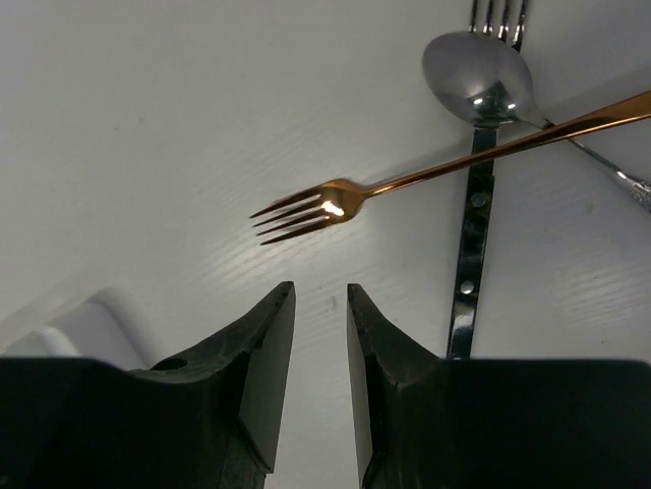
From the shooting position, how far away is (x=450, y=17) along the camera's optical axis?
183mm

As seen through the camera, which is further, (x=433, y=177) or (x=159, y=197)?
(x=159, y=197)

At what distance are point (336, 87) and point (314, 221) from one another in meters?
0.072

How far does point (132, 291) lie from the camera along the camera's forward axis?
0.274 meters

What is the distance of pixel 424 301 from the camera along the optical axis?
22.5 centimetres

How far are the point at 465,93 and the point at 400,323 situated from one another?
0.128 m

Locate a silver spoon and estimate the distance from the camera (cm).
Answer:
[478,82], 18.5 cm

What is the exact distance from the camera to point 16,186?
27.3 cm

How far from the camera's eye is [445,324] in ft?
0.740

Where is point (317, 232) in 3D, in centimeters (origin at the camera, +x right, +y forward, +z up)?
(-1.0, 22.9, 0.5)

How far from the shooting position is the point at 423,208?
0.691 feet

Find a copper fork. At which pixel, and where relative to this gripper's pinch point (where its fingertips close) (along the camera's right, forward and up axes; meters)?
[336,202], offset (0.007, 0.070, 0.041)

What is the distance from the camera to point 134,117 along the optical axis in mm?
236

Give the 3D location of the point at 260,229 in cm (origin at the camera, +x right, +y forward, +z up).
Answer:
(-4.4, 23.7, 0.7)

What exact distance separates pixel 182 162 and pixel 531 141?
18.9cm

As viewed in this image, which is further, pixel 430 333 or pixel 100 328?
pixel 100 328

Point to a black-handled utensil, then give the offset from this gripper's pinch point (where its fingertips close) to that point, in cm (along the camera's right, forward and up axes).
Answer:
(468, 265), offset (7.5, 5.7, 0.7)

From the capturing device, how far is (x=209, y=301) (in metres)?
0.260

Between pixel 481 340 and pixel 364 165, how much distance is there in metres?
0.117

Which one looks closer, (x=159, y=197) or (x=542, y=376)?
(x=542, y=376)
